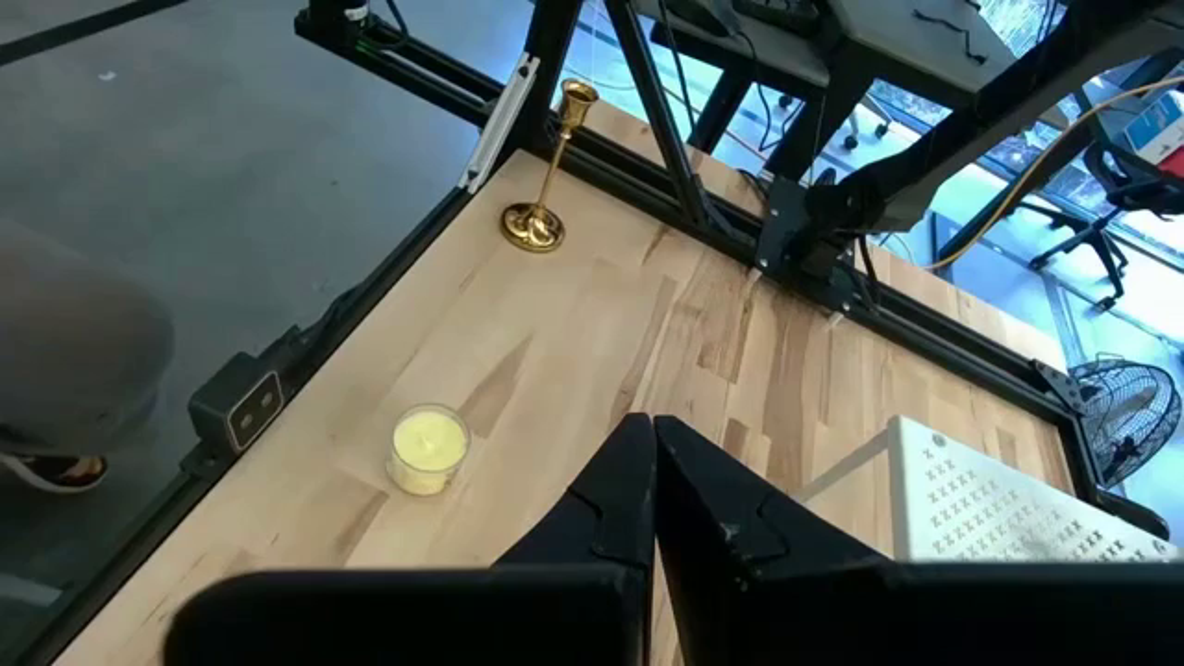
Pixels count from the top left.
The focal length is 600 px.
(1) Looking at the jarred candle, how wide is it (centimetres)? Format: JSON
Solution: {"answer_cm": 4.8}
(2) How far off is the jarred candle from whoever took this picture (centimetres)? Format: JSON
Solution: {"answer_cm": 39.8}
